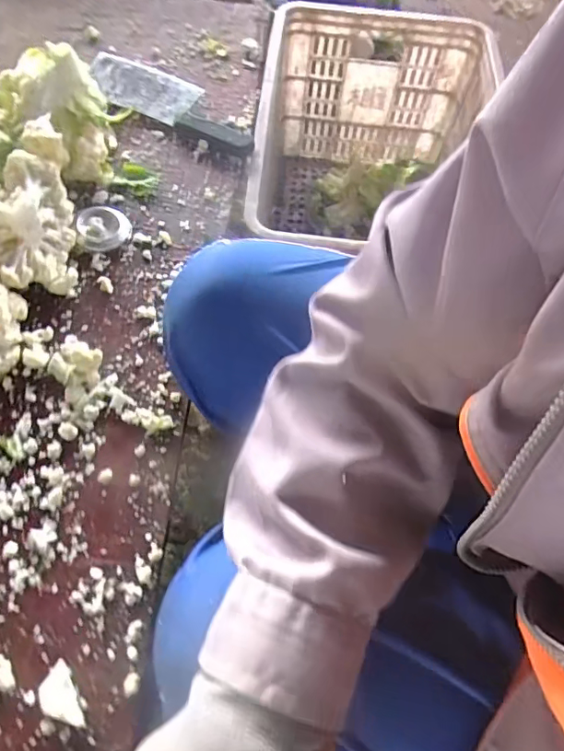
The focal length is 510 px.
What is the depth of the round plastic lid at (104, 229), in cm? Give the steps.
Edges: (76, 228), (132, 228)
Actual size across the view: about 6.5 cm
Size in pixels = 132 - 76 = 56 px
Depth = focal length * actual size / size in pixels = 510 * 6.5 / 56 = 59.2 cm
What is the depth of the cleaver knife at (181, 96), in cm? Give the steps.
Edges: (91, 72), (251, 137)
Actual size across the view: about 23.4 cm
Size in pixels = sqrt((251 - 91)^2 + (137 - 72)^2) = 173 px
Depth = focal length * actual size / size in pixels = 510 * 23.4 / 173 = 69.0 cm
